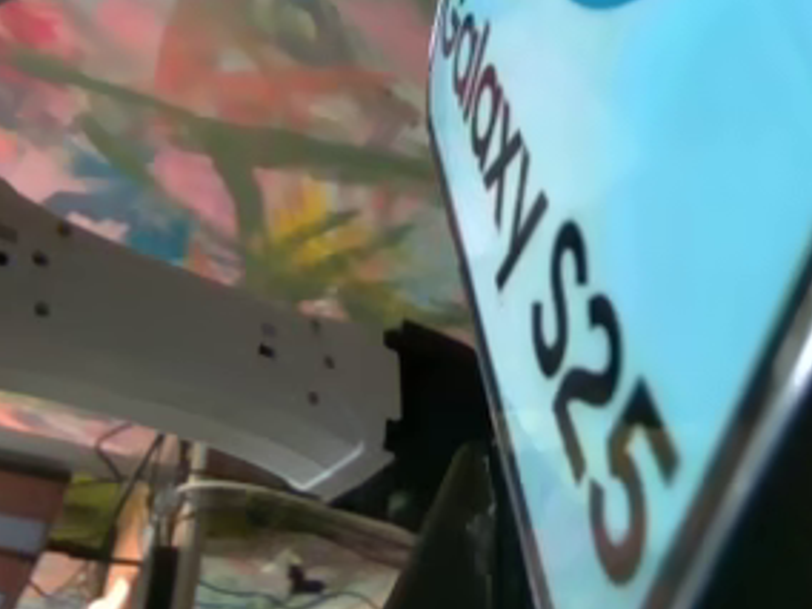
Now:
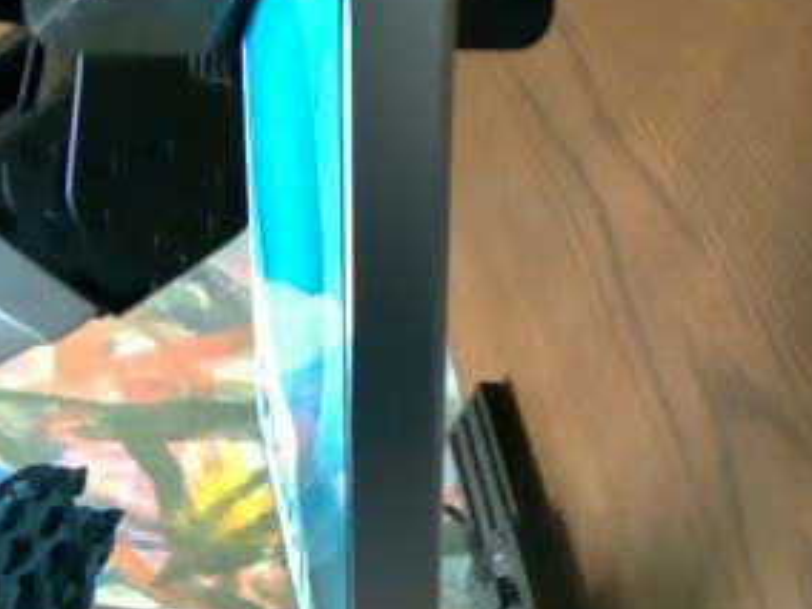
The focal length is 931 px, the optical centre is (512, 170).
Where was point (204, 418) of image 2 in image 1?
[293, 151]
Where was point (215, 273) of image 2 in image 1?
[324, 1]
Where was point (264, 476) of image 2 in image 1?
[340, 219]
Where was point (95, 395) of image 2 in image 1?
[193, 107]
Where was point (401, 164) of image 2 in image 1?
moved
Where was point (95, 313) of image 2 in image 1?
out of view
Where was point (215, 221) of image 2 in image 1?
out of view
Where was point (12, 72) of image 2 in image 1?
out of view
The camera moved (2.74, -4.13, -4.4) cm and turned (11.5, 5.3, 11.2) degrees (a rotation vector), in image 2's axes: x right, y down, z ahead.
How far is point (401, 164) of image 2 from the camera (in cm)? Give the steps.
Same point in image 1: it moved, so can't triangulate
Depth ≈ 6.0 cm
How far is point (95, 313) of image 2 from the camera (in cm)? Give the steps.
Same point in image 1: out of view, so can't triangulate
Depth ≈ 22.5 cm
